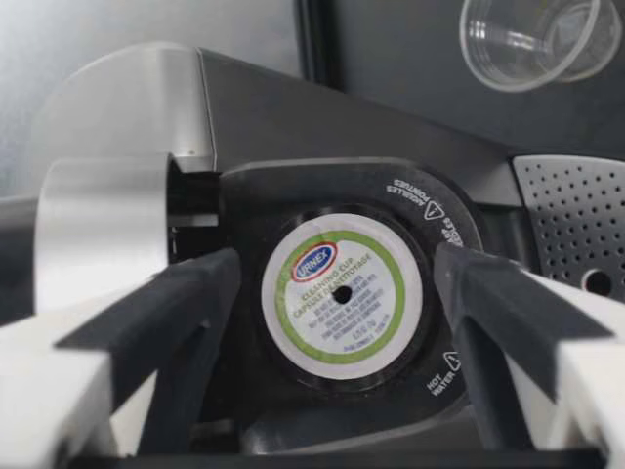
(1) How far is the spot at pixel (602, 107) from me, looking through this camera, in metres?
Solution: 0.402 meters.
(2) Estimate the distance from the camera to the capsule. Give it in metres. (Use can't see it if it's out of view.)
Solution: 0.195 meters.
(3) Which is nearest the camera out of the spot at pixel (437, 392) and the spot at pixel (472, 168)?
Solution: The spot at pixel (437, 392).
